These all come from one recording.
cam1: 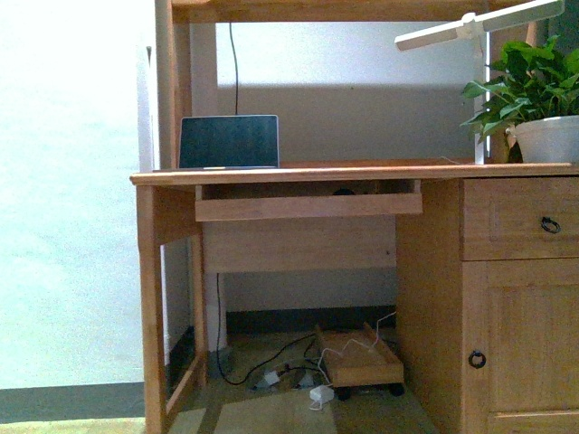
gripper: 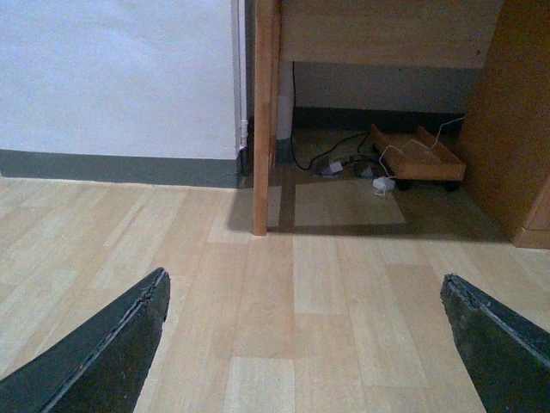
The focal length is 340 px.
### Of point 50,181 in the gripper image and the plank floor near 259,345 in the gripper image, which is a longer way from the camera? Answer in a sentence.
It would be point 50,181 in the gripper image.

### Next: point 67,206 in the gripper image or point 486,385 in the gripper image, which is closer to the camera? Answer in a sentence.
Pretty sure it's point 486,385 in the gripper image.

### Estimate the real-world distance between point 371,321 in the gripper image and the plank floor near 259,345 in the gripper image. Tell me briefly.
Approximately 24.9 cm.

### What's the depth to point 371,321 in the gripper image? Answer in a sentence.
That's 74.0 cm.

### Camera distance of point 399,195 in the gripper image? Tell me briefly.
Estimated at 121.9 cm.

